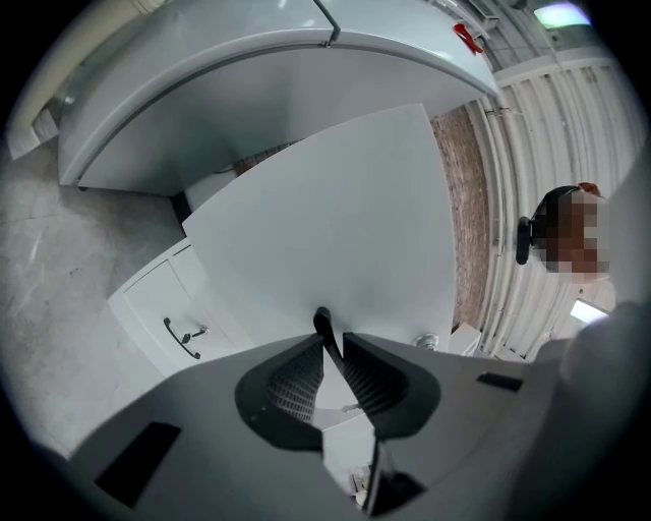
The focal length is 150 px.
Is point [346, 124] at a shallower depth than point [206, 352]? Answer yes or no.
yes
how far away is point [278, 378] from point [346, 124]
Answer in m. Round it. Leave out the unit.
0.12
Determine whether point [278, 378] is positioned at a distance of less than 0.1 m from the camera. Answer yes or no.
yes
